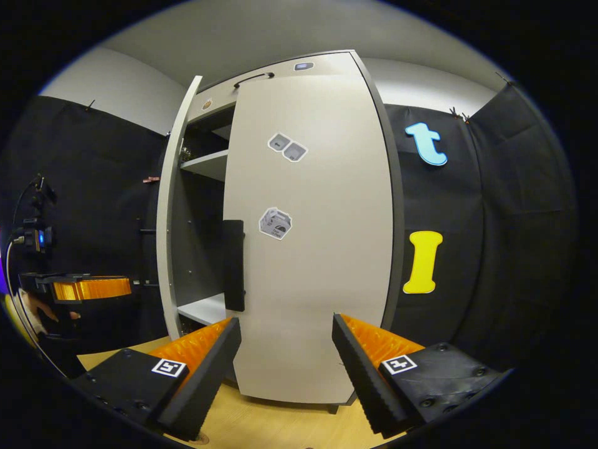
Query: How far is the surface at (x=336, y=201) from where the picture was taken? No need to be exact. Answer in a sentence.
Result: The surface at (x=336, y=201) appears at a camera distance of 26 cm.
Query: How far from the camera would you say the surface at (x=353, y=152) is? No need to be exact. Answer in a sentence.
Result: Along the camera's viewing axis, the surface at (x=353, y=152) is 26 cm out.
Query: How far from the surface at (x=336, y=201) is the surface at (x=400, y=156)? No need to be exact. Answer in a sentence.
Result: A straight line from the surface at (x=400, y=156) to the surface at (x=336, y=201) would be 72 cm long.
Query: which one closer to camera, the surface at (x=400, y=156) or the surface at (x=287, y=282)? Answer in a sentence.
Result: Looking at the surface at (x=400, y=156) and the surface at (x=287, y=282), the camera sits closer to the surface at (x=287, y=282).
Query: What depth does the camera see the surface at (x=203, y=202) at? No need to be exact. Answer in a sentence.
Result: From the lens, the surface at (x=203, y=202) is about 53 cm away.
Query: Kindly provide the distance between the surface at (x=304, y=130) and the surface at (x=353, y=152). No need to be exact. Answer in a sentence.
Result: The direct distance between the surface at (x=304, y=130) and the surface at (x=353, y=152) works out to 8 cm.
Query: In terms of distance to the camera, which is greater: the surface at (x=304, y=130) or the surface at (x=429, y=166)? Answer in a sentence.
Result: Between the surface at (x=304, y=130) and the surface at (x=429, y=166), the one lying at greater depth is the surface at (x=429, y=166).
